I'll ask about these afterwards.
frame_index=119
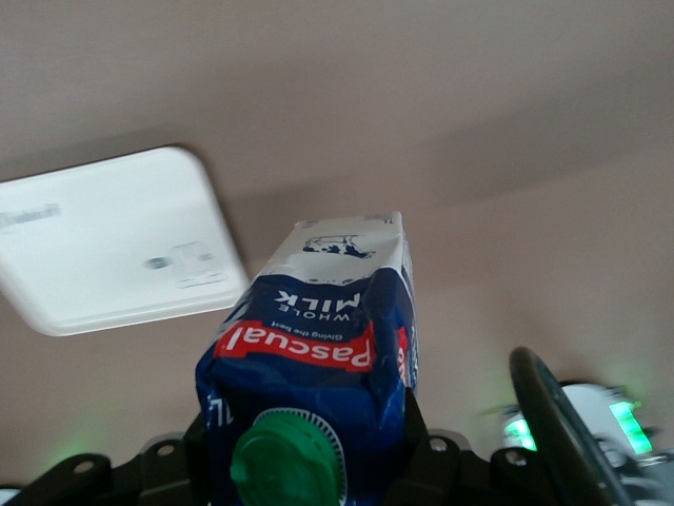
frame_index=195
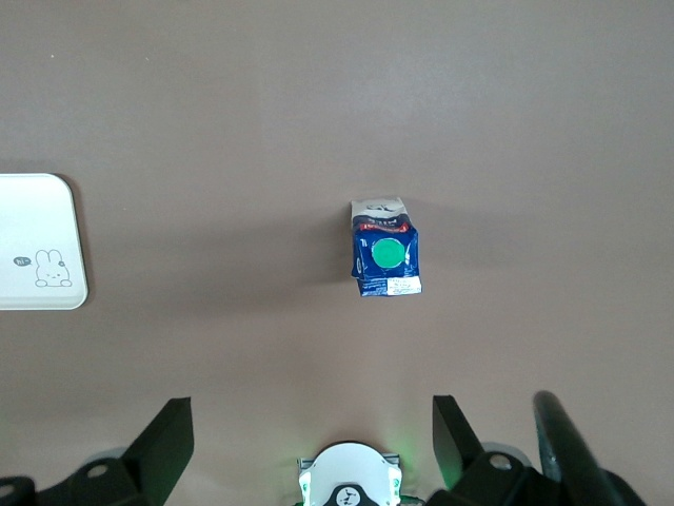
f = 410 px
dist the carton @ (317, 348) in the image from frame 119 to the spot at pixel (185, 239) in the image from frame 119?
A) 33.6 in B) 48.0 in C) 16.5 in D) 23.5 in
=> C
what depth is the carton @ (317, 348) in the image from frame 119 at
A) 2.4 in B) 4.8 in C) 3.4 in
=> B
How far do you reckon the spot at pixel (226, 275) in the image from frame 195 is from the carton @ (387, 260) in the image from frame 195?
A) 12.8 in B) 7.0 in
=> A
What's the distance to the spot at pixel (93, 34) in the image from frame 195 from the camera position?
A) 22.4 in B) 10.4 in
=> A
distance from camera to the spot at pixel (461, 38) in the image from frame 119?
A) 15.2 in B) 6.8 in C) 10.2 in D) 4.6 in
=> A
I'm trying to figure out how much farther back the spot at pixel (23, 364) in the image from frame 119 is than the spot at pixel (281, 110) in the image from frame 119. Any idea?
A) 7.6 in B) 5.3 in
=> A
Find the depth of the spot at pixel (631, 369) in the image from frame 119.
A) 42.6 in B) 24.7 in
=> B
